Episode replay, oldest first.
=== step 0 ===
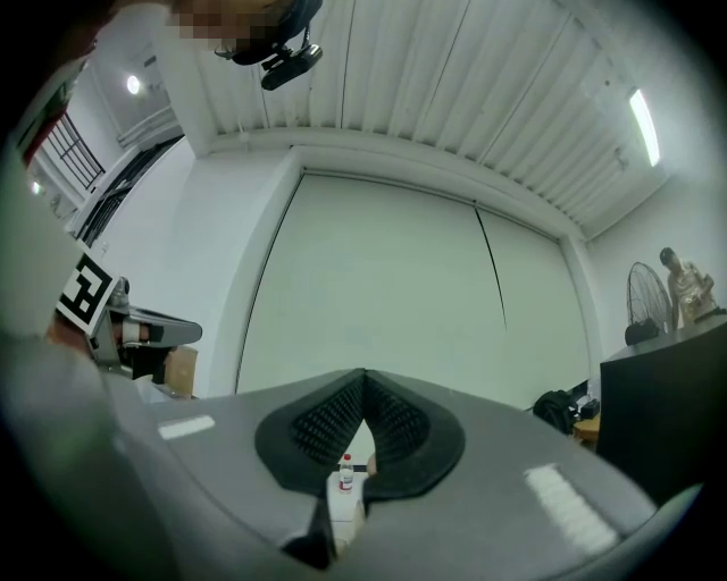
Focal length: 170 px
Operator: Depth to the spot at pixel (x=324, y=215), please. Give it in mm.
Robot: 1165
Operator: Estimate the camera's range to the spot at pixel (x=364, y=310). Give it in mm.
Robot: 945
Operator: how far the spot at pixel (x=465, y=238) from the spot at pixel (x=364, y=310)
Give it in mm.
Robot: 1023
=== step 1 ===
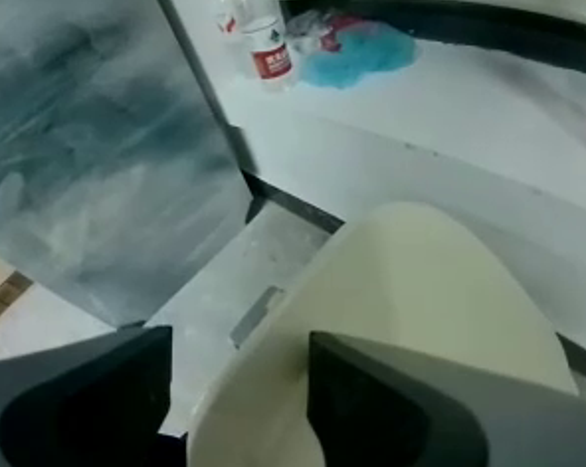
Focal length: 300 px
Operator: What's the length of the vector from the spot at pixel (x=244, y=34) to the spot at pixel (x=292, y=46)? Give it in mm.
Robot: 176
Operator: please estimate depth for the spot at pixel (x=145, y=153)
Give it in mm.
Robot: 506
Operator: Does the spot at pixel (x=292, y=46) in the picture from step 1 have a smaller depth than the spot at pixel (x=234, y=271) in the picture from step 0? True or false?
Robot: True
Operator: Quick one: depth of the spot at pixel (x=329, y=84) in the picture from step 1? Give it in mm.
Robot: 470
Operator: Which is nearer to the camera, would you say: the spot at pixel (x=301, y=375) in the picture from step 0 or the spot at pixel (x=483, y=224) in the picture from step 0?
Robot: spot at pixel (x=301, y=375) in the picture from step 0
